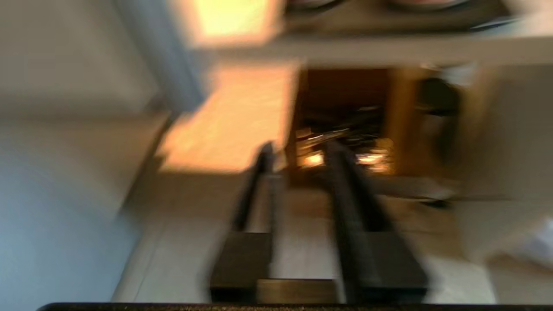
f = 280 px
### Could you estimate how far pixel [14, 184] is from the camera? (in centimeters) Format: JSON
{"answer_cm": 66.2}

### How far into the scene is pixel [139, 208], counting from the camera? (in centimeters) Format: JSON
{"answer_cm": 123.3}

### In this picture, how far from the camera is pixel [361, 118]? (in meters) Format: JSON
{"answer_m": 1.291}

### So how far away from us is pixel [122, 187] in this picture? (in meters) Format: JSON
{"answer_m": 1.140}

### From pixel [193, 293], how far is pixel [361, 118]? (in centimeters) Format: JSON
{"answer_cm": 100.9}

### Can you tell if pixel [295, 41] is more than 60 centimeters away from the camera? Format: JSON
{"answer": false}

